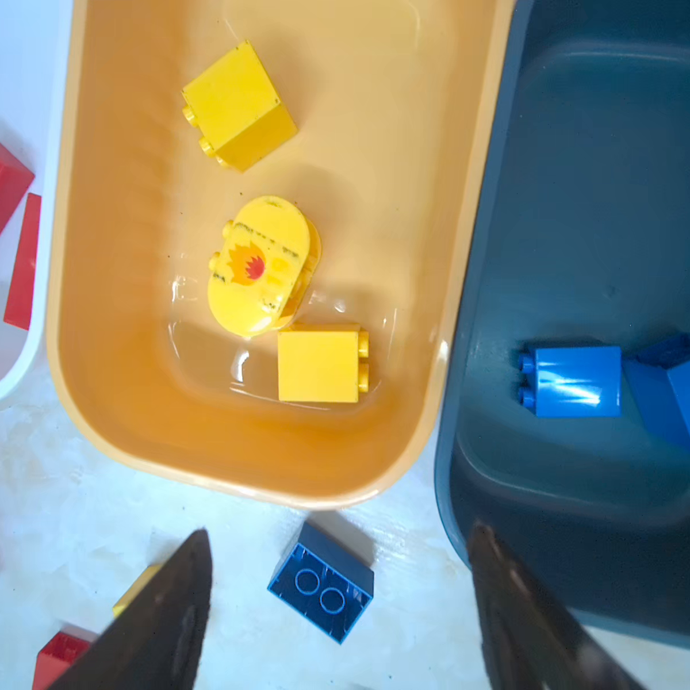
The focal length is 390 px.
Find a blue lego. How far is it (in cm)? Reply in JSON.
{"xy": [321, 581], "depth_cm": 20.6}
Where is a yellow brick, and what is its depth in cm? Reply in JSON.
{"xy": [237, 111], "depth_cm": 17.7}
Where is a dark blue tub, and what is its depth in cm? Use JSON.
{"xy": [686, 190], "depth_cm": 18.9}
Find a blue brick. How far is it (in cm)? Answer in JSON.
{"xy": [574, 377], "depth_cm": 18.5}
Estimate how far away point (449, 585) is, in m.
0.219
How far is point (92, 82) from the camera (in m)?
0.158
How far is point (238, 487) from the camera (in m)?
0.157
